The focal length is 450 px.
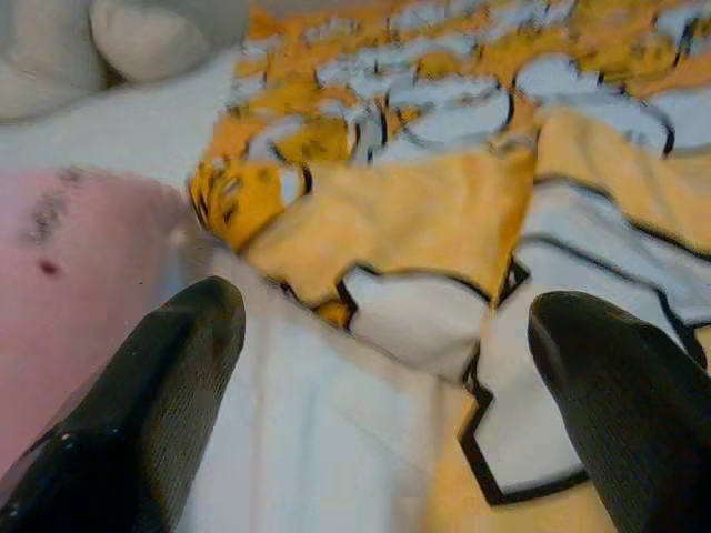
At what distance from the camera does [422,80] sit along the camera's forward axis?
614 millimetres

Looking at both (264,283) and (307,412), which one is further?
(264,283)

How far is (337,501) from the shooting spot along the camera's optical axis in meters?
0.20

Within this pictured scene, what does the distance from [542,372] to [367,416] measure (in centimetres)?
14.7

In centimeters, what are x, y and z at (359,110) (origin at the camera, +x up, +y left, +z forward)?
(18.7, -0.8, 55.5)

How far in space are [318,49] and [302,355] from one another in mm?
753

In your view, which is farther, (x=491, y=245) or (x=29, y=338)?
(x=491, y=245)

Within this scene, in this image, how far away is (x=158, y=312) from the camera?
81 millimetres

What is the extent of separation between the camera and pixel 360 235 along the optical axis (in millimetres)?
283

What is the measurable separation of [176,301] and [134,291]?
174 mm

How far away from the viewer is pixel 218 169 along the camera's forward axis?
347mm

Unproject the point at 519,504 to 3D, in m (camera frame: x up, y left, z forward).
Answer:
(-0.085, -0.058, 0.156)

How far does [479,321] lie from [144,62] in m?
0.92

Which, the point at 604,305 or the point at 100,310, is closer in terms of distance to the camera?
the point at 604,305

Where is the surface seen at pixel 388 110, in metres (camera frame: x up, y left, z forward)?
(0.182, -0.042, 0.539)

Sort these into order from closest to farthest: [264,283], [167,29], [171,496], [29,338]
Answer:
[171,496] → [29,338] → [264,283] → [167,29]

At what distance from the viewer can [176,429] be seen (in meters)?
0.07

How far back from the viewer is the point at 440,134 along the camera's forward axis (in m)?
0.46

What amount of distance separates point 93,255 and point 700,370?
251 millimetres

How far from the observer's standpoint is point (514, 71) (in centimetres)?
56.9

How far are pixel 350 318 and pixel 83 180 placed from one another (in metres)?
0.19

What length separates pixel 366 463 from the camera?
0.696 ft

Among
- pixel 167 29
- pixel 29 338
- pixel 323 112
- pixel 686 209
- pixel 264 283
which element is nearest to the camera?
pixel 29 338
